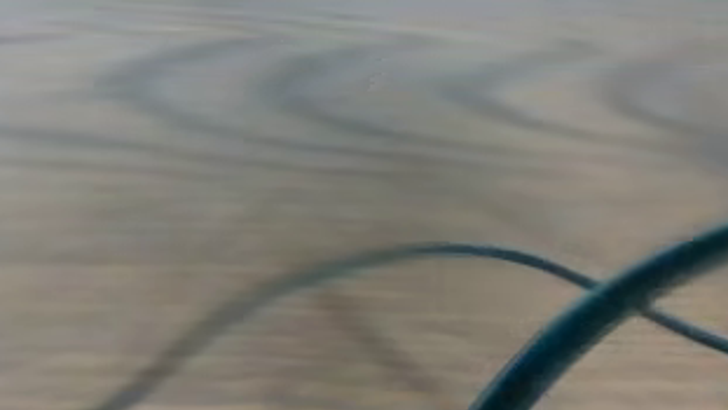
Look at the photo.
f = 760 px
Find the distance between the surface at <193, 183> and the surface at <57, 26>. Answer in centimetres. Reply in plain English. Roughly 13.7 cm in a straight line.
what depth is the surface at <57, 26> at
Answer in centimetres. Reply in plain English. Maybe 45.8 cm.
Estimate how far from the lens the surface at <211, 336> is. Answer in centimetres. Reply in plain English. It's 37.6 cm away.
Judging from the image, how far is the surface at <680, 242> from the surface at <340, 146>, in centimetres? Reply in plain English. I'd say 19.7 cm.
